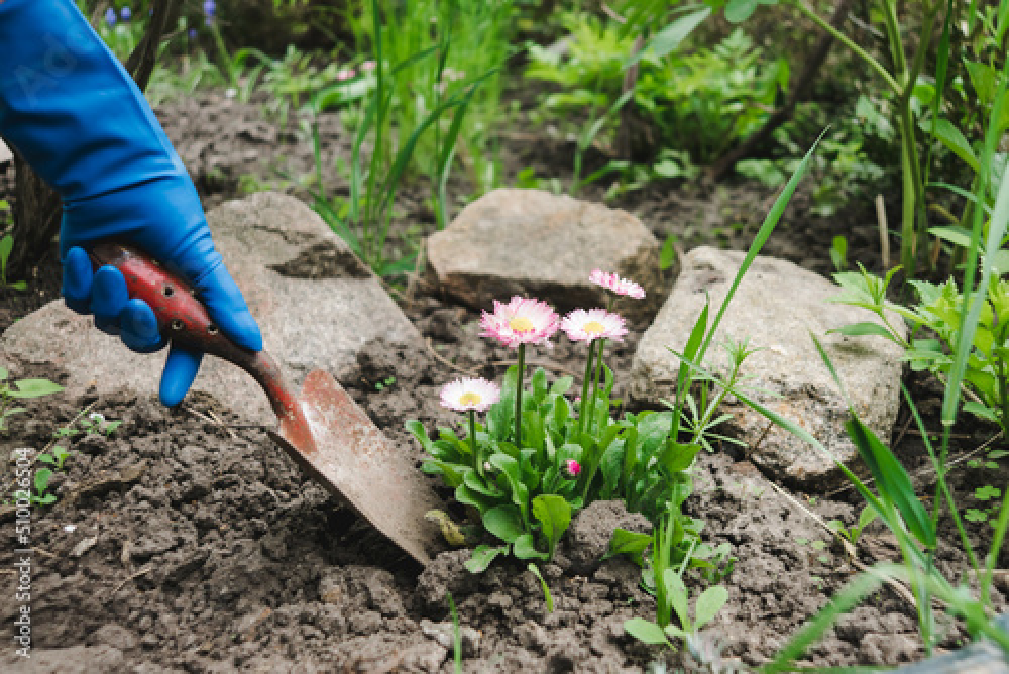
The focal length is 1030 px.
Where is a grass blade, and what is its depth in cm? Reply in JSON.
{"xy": [761, 239], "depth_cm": 50.4}
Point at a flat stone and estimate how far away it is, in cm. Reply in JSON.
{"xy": [777, 362], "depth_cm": 64.9}
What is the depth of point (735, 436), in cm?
63.4
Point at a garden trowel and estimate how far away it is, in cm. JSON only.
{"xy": [301, 414], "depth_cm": 57.8}
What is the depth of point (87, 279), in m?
0.525
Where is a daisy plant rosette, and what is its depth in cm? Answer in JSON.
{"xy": [549, 436], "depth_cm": 55.5}
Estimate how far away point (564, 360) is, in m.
0.778
